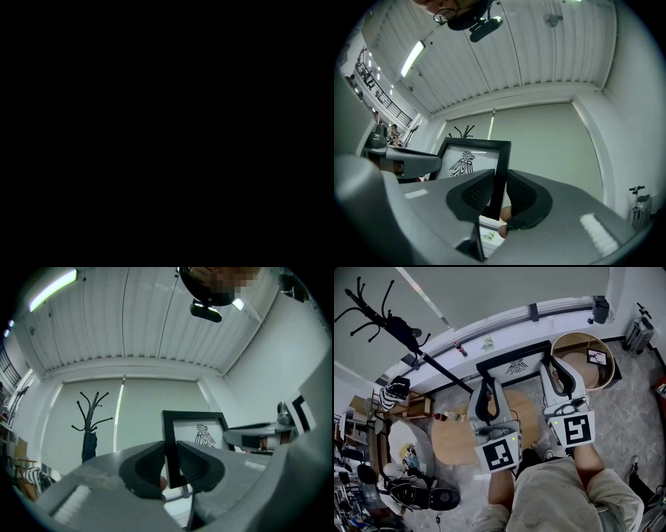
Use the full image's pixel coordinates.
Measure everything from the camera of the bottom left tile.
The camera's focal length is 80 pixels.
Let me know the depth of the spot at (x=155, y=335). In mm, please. about 1159 millimetres
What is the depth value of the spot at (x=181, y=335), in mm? about 1222 millimetres
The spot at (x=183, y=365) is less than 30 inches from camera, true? no
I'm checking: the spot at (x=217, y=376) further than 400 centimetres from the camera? no
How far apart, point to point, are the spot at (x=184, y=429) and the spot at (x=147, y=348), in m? about 1.709 metres
